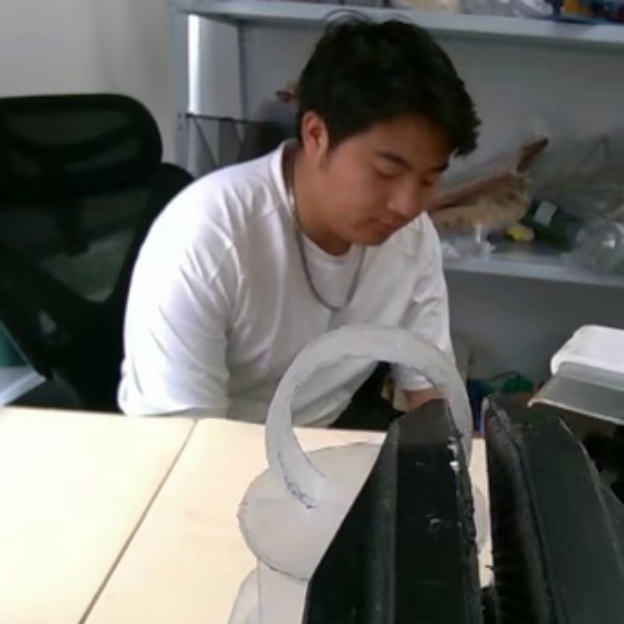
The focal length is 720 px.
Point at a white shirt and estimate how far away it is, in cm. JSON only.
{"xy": [222, 304], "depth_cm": 85.6}
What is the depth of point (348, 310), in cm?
97.3
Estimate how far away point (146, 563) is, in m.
0.451
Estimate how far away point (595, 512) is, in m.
0.072
